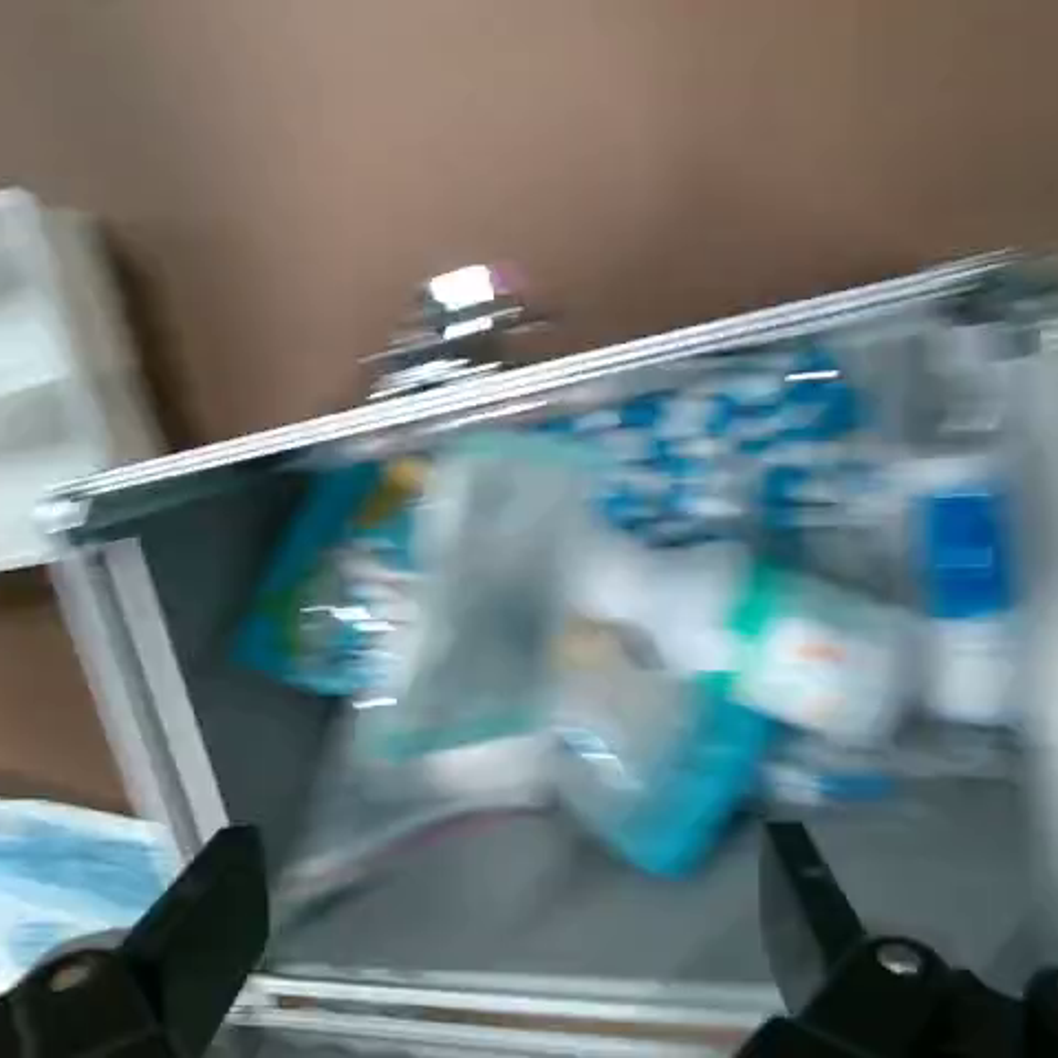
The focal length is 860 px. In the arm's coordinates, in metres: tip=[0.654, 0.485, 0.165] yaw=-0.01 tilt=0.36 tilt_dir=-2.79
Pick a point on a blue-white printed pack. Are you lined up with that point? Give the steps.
Blue-white printed pack: pixel (708, 452)
Where the gripper would land: (665, 625)
Gap right in the image ≈ 0.008 m
Gap up in the image ≈ 0.049 m
Image right, in the arm's axes = (cos(yaw), sin(yaw)) = (cos(-0.01), sin(-0.01)) = (1.000, -0.010)
Image up, in the arm's axes = (-sin(yaw), cos(yaw)) = (0.010, 1.000)
Move = gap right * image right + gap up * image up = 0.008 * (1.000, -0.010) + 0.049 * (0.010, 1.000) = (0.008, 0.049) m
Goal = tip + move = (0.654, 0.485) + (0.008, 0.049) = (0.662, 0.534) m
Distance to move = sqrt(0.008^2 + 0.049^2) = 0.050 m
Lined up (within 0.02 m)? 0.050 >= 0.02, so no
